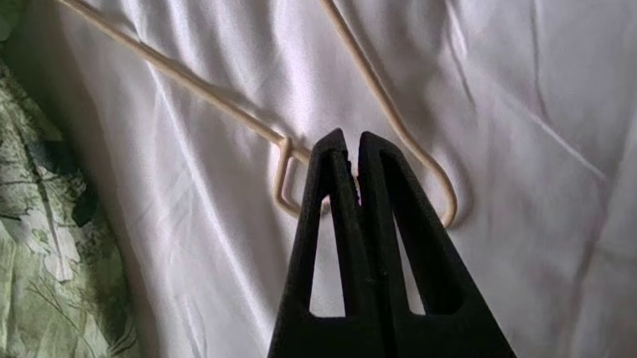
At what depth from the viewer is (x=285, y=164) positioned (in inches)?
8.58

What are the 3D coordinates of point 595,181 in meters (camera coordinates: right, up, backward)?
(0.103, -0.001, -0.199)

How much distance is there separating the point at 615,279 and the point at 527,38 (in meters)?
0.110

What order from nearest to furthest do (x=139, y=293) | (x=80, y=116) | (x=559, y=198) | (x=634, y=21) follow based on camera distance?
(x=634, y=21), (x=559, y=198), (x=80, y=116), (x=139, y=293)

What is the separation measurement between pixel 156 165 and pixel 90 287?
3.02 inches

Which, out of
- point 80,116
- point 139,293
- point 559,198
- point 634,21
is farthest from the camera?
point 139,293

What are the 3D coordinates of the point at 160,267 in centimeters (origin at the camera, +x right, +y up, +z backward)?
(-7.8, -4.3, -26.6)

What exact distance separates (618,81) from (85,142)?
218 millimetres

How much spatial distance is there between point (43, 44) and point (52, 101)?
0.025 metres

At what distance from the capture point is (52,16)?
8.61 inches

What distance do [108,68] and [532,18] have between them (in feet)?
0.544

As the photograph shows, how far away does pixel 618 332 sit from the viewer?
235mm

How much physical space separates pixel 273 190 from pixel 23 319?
178 mm

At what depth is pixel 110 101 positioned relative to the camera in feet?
0.758

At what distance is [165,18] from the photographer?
0.207 m

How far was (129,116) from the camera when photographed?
0.761 feet

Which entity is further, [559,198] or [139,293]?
[139,293]

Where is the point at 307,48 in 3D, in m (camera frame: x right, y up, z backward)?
(-0.004, 0.048, -0.198)

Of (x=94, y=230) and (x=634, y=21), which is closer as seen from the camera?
(x=634, y=21)

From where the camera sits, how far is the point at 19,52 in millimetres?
230

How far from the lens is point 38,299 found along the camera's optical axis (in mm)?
293

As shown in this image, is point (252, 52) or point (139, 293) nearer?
point (252, 52)

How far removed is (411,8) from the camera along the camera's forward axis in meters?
0.184
